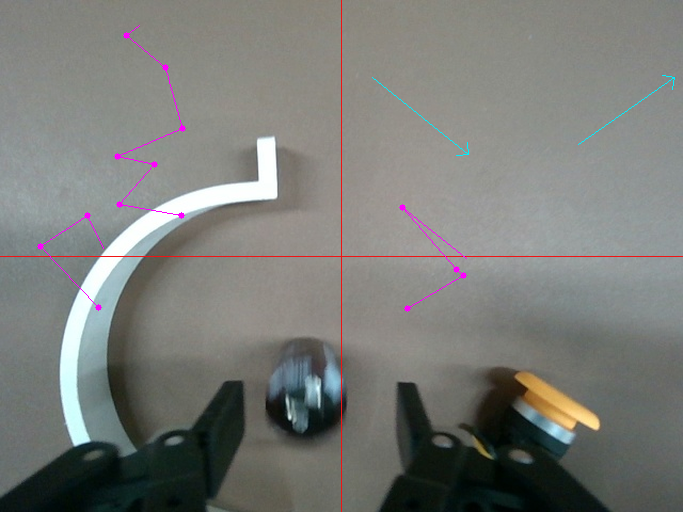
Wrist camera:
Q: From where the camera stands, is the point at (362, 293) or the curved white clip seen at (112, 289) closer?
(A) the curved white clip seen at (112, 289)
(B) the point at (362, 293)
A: (A) the curved white clip seen at (112, 289)
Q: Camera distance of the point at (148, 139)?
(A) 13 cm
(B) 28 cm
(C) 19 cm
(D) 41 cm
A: (C) 19 cm
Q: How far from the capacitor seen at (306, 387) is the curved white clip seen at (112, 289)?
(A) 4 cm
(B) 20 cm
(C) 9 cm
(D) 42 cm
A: (C) 9 cm
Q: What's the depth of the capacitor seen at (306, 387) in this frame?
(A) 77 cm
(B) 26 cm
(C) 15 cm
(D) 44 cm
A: (C) 15 cm
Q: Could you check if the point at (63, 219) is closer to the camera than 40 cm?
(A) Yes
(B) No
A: (A) Yes
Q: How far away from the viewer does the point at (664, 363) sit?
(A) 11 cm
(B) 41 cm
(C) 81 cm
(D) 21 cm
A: (D) 21 cm
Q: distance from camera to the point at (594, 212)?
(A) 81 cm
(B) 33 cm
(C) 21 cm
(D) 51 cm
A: (C) 21 cm
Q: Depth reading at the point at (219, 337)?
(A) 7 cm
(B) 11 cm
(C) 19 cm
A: (C) 19 cm
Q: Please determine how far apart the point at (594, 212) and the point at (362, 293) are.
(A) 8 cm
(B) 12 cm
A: (B) 12 cm
